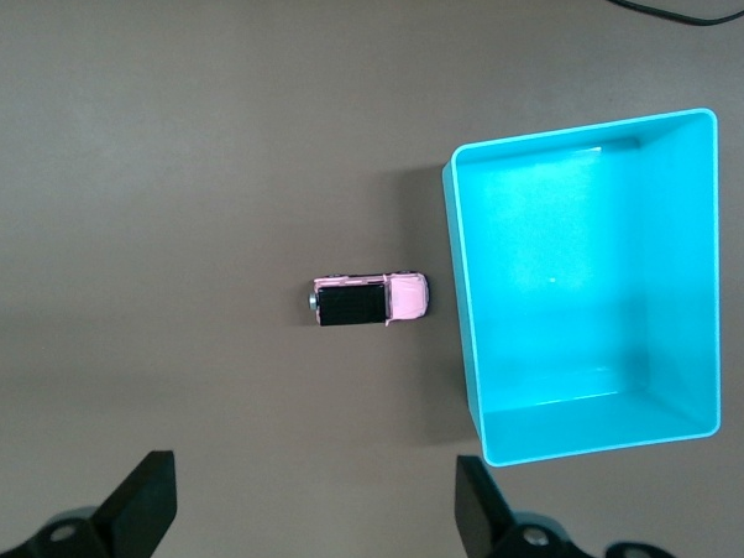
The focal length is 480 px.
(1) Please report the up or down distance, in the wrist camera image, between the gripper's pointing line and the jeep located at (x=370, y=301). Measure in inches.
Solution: up by 0.3 in
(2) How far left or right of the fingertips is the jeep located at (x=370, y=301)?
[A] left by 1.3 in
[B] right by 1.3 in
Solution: B
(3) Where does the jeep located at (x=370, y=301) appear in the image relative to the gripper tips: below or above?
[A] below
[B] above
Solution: B
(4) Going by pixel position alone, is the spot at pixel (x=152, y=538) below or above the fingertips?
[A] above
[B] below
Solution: B
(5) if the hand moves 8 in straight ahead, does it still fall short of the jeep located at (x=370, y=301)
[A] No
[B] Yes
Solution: B
